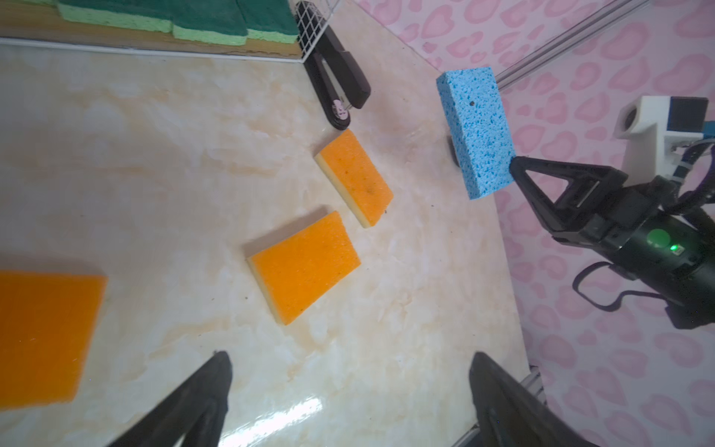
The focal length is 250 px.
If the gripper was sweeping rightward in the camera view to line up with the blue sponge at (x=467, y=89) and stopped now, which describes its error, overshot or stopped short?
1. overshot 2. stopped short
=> 2
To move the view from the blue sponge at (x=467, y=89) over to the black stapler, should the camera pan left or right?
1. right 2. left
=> 2
